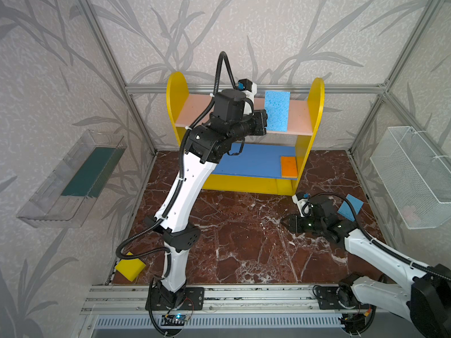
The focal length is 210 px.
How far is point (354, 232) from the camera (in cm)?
58.5
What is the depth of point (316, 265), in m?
0.83
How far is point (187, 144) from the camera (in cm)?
46.1
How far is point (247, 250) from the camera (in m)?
0.87
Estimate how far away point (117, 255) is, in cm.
45.9
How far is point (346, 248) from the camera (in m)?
0.59
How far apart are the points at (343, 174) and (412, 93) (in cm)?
46.3
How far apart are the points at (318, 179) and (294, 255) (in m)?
0.43
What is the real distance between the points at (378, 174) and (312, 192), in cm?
29.6
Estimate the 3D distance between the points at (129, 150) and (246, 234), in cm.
71.3
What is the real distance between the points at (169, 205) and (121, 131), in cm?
70.0
